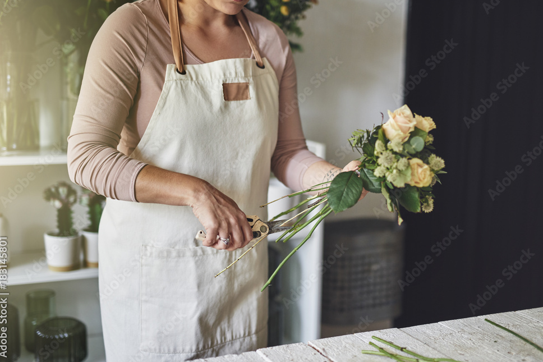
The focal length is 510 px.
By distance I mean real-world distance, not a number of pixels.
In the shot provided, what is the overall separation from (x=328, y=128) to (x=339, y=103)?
0.45 ft

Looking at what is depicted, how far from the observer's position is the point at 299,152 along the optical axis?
1.50 metres

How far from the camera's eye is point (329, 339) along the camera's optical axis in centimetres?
104

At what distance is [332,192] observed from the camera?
3.33 ft

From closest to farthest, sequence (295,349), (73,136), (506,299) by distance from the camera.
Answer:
1. (295,349)
2. (73,136)
3. (506,299)

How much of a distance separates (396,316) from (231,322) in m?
1.44

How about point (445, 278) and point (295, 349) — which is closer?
point (295, 349)

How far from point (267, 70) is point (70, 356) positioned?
1.27 metres

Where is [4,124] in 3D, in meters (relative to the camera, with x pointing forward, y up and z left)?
(1.74, 0.19, 0.92)

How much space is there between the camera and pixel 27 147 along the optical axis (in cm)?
180

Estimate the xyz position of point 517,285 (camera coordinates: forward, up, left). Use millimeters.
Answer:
(2267, -470, -1102)

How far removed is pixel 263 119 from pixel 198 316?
552mm

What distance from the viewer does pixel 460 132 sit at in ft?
7.90

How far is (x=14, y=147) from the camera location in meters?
1.77

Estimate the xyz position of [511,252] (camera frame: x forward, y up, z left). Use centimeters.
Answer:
(226, -32, -107)

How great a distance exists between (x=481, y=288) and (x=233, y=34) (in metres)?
1.74

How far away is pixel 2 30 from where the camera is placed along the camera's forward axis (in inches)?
67.2

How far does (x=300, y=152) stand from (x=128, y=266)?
1.91 ft

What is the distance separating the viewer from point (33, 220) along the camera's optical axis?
79.7 inches

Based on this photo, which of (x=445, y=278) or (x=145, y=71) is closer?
(x=145, y=71)

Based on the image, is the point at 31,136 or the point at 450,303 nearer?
the point at 31,136

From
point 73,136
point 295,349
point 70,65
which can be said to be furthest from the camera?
point 70,65

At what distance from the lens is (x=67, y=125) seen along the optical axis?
6.00ft
